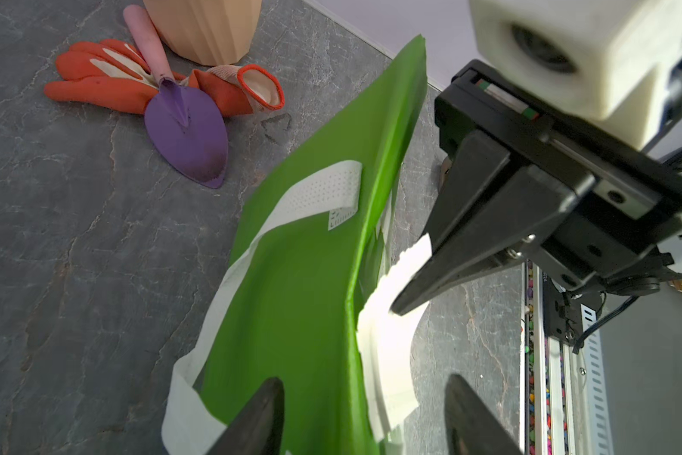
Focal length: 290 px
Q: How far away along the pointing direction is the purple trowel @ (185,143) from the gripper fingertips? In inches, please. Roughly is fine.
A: About 9in.
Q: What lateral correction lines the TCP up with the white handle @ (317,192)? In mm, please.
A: Left by 19mm.
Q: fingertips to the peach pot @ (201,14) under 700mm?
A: Yep.
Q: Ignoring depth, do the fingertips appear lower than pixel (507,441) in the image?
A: Nope.
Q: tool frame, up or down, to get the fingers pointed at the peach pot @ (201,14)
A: Up.
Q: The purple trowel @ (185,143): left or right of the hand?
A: Left.
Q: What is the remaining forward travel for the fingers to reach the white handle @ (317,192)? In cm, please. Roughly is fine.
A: About 7cm.
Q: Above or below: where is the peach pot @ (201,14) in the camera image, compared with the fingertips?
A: Above.
